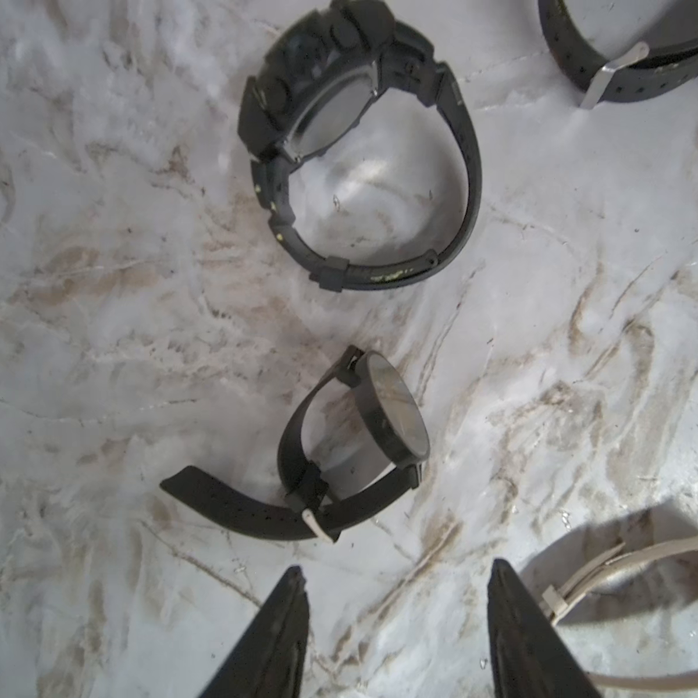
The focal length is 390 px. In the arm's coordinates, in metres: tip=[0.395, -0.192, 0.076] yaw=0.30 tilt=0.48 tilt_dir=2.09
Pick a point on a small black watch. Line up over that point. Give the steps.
Small black watch: at (358, 441)
Going straight down, the gripper lands at: (407, 497)
Gap right in the image ~ -0.020 m
Gap up in the image ~ 0.020 m
Image right, in the arm's axes = (cos(yaw), sin(yaw)) = (cos(0.30), sin(0.30)) = (0.955, 0.296)
Image up, in the arm's axes = (-sin(yaw), cos(yaw)) = (-0.296, 0.955)
Move = gap right * image right + gap up * image up = -0.020 * (0.955, 0.296) + 0.020 * (-0.296, 0.955) = (-0.025, 0.013) m
Goal = tip + move = (0.395, -0.192) + (-0.025, 0.013) = (0.370, -0.179) m
Length of the move = sqrt((-0.025)**2 + 0.013**2) = 0.028 m
Lined up before the move (within 0.02 m)? 0.028 >= 0.02, so no
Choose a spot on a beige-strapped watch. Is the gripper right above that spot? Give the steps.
Beige-strapped watch: at (683, 609)
Going straight down, the gripper lands at: (407, 497)
Gap right in the image ~ 0.103 m
Gap up in the image ~ -0.037 m
Image right, in the arm's axes = (cos(yaw), sin(yaw)) = (cos(0.30), sin(0.30)) = (0.955, 0.296)
Image up, in the arm's axes = (-sin(yaw), cos(yaw)) = (-0.296, 0.955)
Move = gap right * image right + gap up * image up = 0.103 * (0.955, 0.296) + (-0.037) * (-0.296, 0.955) = (0.109, -0.005) m
Goal = tip + move = (0.395, -0.192) + (0.109, -0.005) = (0.504, -0.197) m
Length of the move = sqrt(0.109**2 + (-0.005)**2) = 0.109 m
Lined up (within 0.02 m)? 0.109 >= 0.02, so no
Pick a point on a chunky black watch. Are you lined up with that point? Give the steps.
Chunky black watch: at (358, 158)
Going straight down, the gripper lands at: (407, 497)
Gap right in the image ~ -0.019 m
Gap up in the image ~ 0.126 m
Image right, in the arm's axes = (cos(yaw), sin(yaw)) = (cos(0.30), sin(0.30)) = (0.955, 0.296)
Image up, in the arm's axes = (-sin(yaw), cos(yaw)) = (-0.296, 0.955)
Move = gap right * image right + gap up * image up = -0.019 * (0.955, 0.296) + 0.126 * (-0.296, 0.955) = (-0.055, 0.115) m
Goal = tip + move = (0.395, -0.192) + (-0.055, 0.115) = (0.340, -0.077) m
Length of the move = sqrt((-0.055)**2 + 0.115**2) = 0.127 m
Lined up (within 0.02 m)? 0.127 >= 0.02, so no
